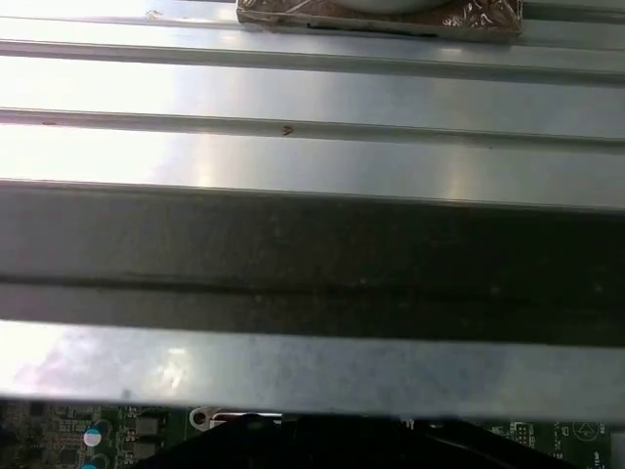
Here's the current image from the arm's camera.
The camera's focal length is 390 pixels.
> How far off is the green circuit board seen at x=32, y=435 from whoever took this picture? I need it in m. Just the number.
0.174
